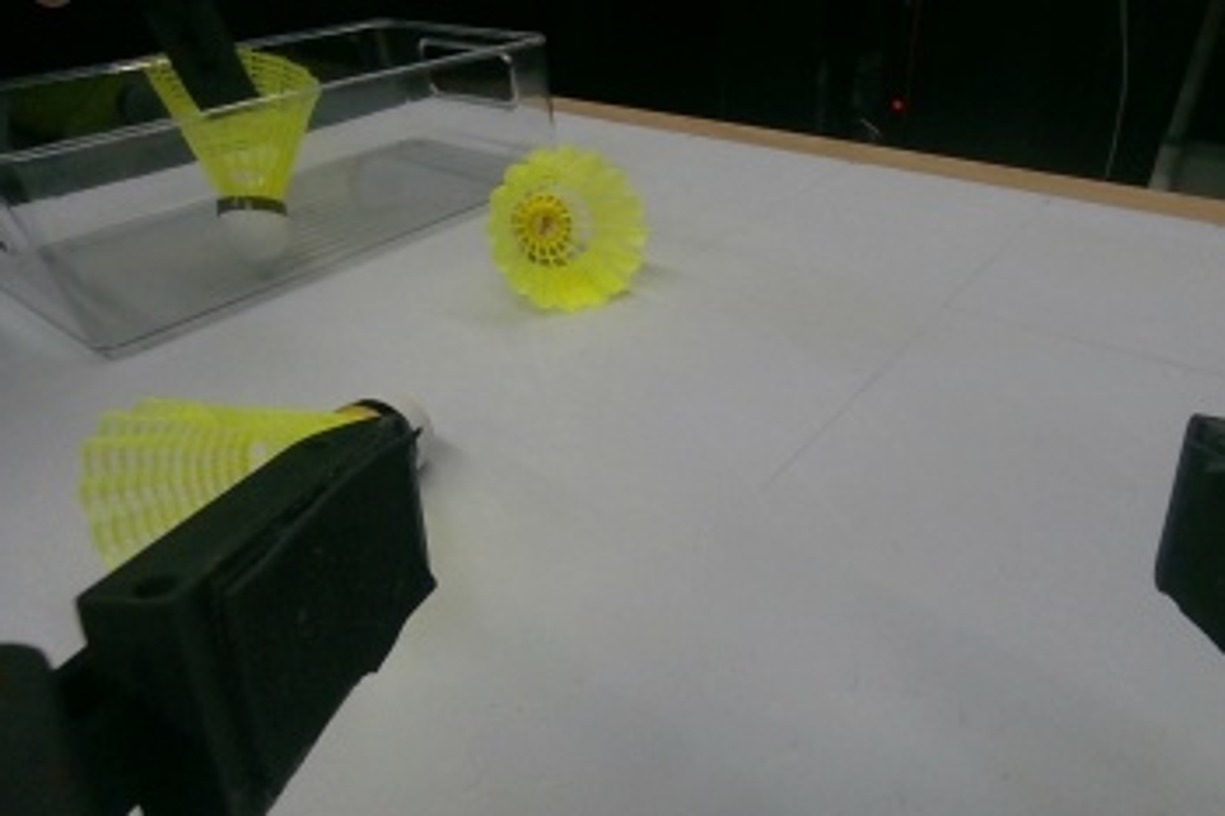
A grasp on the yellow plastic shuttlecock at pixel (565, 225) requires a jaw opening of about 6.3cm.
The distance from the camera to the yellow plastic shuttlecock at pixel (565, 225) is 32.8cm.
